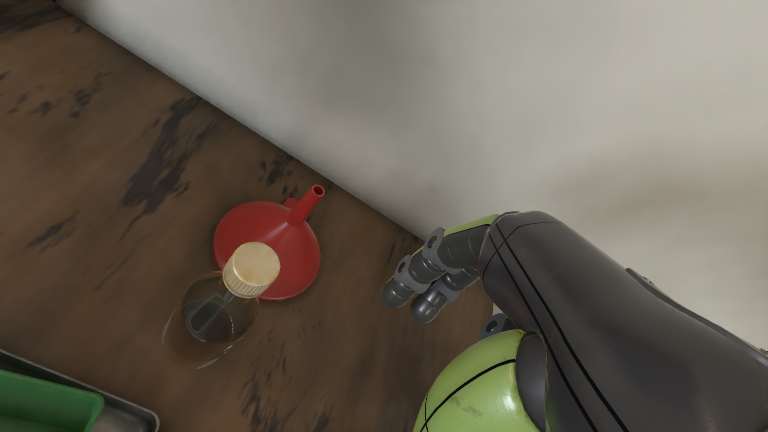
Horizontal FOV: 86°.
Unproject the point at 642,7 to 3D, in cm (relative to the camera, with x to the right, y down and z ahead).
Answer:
(20.2, -16.3, 32.1)

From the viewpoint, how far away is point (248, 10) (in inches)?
15.81

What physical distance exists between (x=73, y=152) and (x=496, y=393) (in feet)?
1.435

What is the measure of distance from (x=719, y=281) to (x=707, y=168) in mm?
189

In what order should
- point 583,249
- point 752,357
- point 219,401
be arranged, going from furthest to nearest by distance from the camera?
point 219,401, point 583,249, point 752,357

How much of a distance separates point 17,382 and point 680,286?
0.648 metres

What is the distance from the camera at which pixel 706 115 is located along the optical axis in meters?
0.368

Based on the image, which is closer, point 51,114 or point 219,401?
point 219,401

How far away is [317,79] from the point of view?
0.439 metres

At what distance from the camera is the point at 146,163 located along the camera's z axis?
414mm

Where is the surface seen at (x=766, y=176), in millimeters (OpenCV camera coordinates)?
(367, -38, 396)

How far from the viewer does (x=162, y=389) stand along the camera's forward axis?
1.088ft

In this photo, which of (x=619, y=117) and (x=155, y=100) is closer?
(x=619, y=117)

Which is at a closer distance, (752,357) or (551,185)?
(752,357)

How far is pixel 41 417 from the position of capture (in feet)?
0.872

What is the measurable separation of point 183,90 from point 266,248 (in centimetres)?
32.6

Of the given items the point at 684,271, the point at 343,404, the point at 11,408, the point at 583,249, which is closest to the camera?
the point at 583,249

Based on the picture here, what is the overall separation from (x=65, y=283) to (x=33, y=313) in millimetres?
29

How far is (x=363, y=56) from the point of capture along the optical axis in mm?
407

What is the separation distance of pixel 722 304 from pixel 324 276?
51.3 centimetres

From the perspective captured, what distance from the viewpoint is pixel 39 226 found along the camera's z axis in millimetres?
339

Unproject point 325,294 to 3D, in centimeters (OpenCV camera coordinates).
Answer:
(-6.4, 8.6, 45.4)

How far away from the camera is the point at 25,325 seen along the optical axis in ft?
0.999
